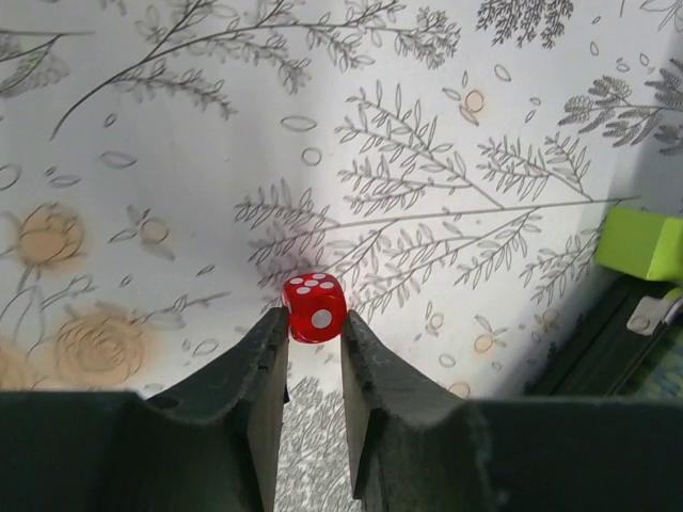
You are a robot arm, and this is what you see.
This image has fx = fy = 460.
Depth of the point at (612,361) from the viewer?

181 millimetres

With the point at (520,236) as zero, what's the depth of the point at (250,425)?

-119 millimetres

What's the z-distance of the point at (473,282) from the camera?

185 millimetres

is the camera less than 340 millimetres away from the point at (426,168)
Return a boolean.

True

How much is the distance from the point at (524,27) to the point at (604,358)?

128 millimetres

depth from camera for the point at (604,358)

183 millimetres

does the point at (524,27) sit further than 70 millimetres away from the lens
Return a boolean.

True

